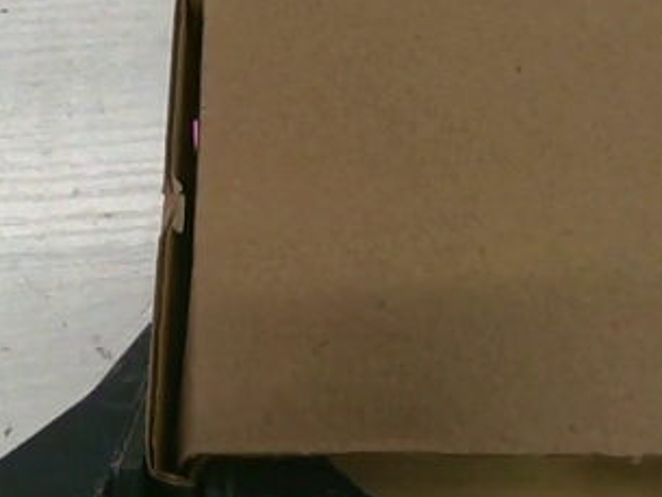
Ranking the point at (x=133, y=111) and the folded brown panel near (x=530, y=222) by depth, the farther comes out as the point at (x=133, y=111).
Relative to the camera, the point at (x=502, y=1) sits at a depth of 10.8 cm.
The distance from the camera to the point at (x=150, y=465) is 8.7 cm.
